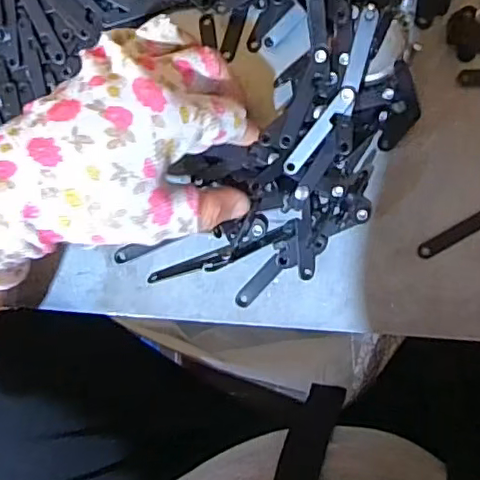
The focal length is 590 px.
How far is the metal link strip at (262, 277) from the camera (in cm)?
32.5
